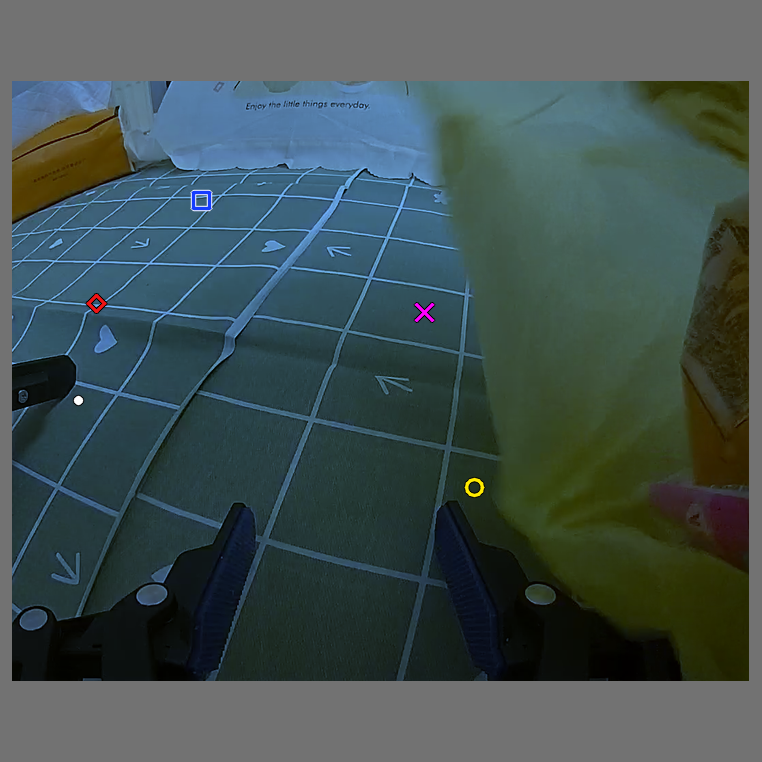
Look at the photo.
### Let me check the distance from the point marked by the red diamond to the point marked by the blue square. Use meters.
0.131 m

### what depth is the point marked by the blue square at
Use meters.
0.280 m

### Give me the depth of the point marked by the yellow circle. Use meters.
0.136 m

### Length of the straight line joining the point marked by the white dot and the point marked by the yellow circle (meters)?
0.166 m

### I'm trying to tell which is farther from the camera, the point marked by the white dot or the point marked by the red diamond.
the point marked by the red diamond

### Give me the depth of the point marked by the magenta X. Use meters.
0.195 m

